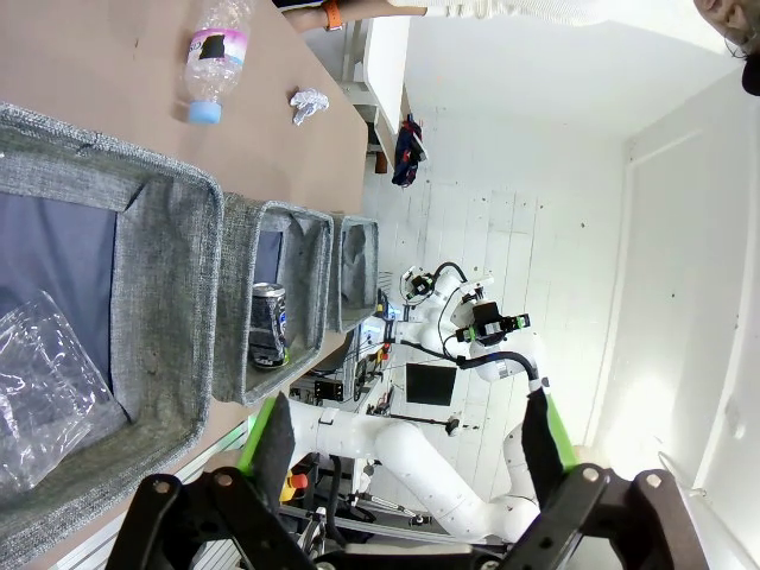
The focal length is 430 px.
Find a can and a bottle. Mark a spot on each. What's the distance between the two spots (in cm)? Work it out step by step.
Can: at (267, 350), depth ≈ 57.0 cm
Bottle: at (220, 40), depth ≈ 33.5 cm
Gap across the image ≈ 31.5 cm
Depth gap = 57.0 - 33.5 = 23.5 cm
Distance = sqrt(gap across the image^2 + depth gap^2) = sqrt(31.5^2 + 23.5^2) = 39.3 cm
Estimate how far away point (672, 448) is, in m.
2.296
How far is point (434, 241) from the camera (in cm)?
385.0
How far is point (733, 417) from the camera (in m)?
1.742
